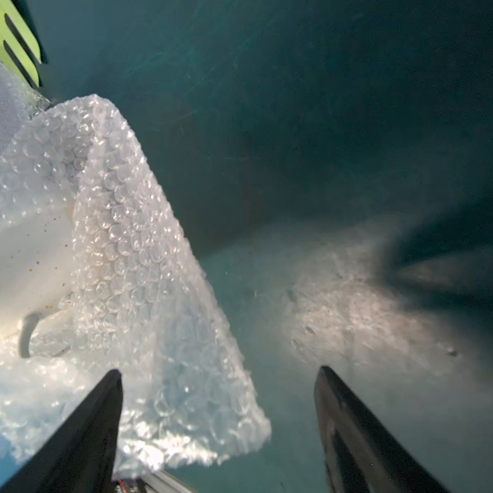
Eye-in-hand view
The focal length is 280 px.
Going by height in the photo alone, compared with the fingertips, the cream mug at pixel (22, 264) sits higher.
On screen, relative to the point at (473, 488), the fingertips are higher.
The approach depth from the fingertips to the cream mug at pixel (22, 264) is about 8.1 cm.
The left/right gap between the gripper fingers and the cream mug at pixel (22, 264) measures 11.6 cm to the left.
